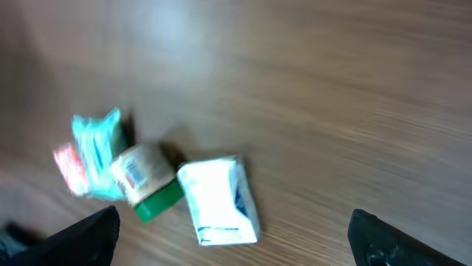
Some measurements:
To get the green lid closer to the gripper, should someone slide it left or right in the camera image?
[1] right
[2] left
1
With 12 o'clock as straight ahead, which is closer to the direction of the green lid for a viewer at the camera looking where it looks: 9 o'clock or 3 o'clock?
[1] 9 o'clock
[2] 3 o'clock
1
